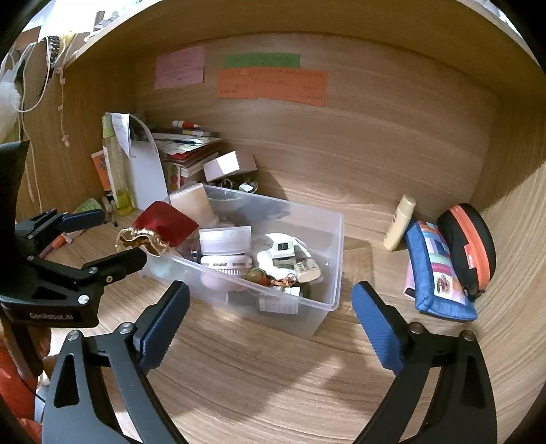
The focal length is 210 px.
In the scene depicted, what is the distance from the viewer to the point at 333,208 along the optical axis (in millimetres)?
390

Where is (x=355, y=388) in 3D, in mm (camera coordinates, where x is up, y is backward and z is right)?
(-169, -161, 90)

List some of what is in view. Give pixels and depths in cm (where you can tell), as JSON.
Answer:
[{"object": "box", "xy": [336, 260], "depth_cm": 22.5}, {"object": "black fabric case", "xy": [468, 246]}, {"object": "blue woven cloth case", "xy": [440, 273], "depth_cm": 20.8}]

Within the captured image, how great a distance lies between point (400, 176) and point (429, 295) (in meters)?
0.210

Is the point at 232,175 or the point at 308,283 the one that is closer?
the point at 308,283

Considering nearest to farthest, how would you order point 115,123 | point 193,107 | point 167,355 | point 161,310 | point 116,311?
point 161,310
point 167,355
point 116,311
point 115,123
point 193,107

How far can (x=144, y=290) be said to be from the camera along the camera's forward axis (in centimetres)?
24.6

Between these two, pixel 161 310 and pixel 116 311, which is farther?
pixel 116 311

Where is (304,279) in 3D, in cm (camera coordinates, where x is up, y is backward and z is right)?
(-5.1, -20.1, 3.3)

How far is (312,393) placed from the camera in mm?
160

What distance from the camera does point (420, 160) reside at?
0.278 m

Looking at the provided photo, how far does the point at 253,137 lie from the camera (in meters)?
0.369

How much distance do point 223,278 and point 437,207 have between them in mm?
384

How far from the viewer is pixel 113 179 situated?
328mm

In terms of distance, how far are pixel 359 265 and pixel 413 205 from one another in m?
0.131

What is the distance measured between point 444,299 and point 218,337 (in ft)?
0.927

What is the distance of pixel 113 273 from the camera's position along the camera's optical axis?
10.9cm

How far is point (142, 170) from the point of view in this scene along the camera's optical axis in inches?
13.27
